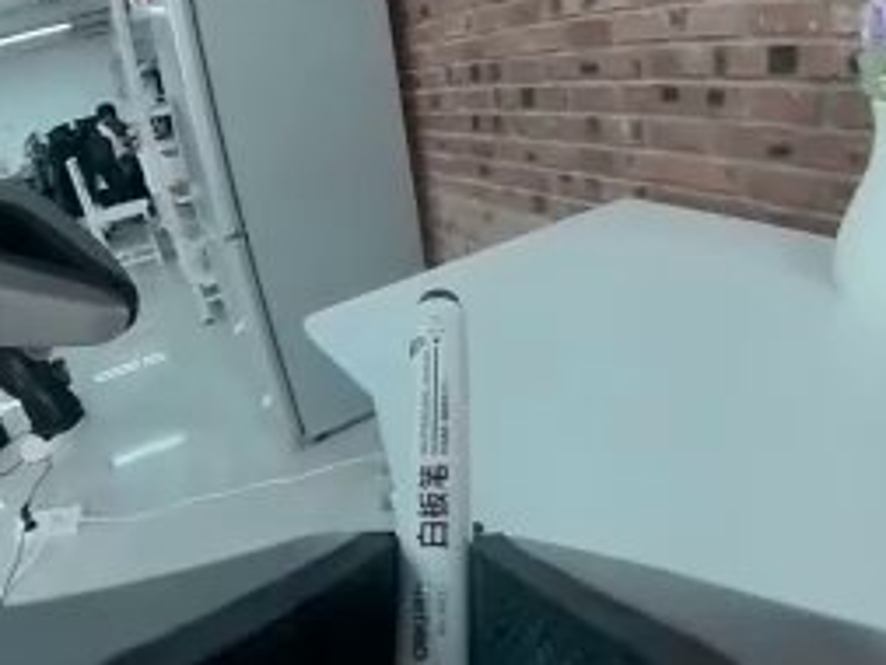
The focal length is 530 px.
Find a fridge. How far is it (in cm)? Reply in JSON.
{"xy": [271, 19], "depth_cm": 122.6}
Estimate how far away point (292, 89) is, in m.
1.301
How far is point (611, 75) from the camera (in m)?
0.929
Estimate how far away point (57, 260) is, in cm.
22.0
